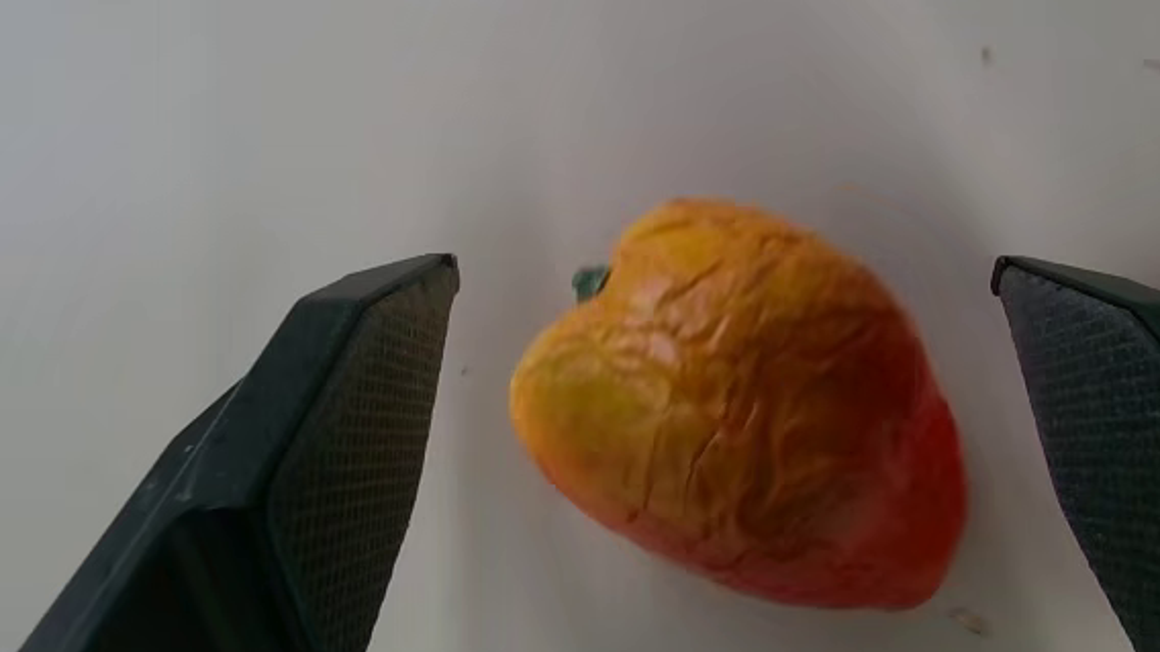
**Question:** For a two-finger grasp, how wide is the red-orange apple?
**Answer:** approximately 5 centimeters

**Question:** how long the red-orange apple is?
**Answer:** approximately 6 centimeters

